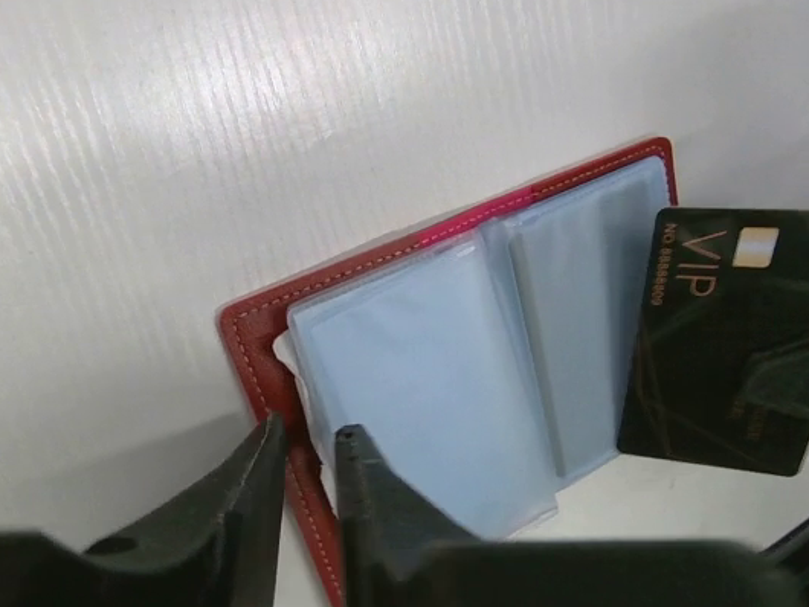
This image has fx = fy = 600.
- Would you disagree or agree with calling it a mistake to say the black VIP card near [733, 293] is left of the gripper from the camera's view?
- Agree.
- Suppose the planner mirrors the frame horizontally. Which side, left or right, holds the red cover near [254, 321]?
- Right.
